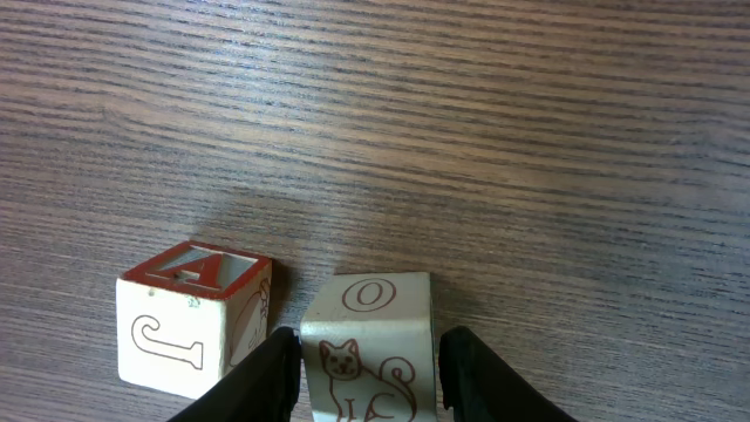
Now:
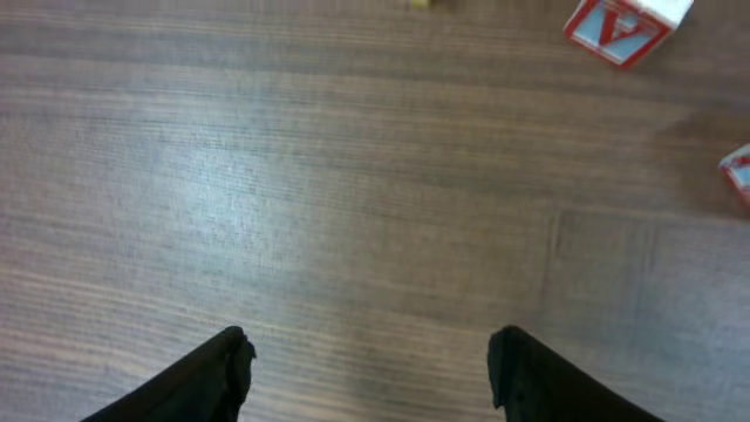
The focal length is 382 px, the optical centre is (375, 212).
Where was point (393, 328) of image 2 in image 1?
[495, 26]
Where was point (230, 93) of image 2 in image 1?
out of view
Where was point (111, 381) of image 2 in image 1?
[113, 128]
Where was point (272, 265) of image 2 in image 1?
out of view
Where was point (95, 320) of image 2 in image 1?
[72, 47]
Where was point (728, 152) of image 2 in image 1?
out of view
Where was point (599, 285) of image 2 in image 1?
out of view
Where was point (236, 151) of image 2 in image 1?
out of view
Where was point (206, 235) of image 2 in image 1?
out of view
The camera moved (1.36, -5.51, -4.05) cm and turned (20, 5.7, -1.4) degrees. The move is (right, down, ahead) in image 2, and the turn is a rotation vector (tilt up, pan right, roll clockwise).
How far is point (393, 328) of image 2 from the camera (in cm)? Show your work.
Same point in image 1: (495, 26)
Lens distortion: small
With the camera's turn undone = (495, 26) rotated by (-20, -5.7, 1.4) degrees = (447, 177)
Disparity in y = 177 - 328 = -151 px
Pixels from centre = 177 - 212 = -35 px
Depth = (focal length * move down - pixels from centre * move ahead) / disparity = (382 * (-5.51) - (-35) * (-4.05)) / (-151) = (-2104.82 - 141.75) / (-151) = -2246.57 / (-151) = 14.9 cm
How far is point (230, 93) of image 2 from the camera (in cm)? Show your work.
Same point in image 1: out of view, so can't triangulate
Estimated depth: about 16.0 cm
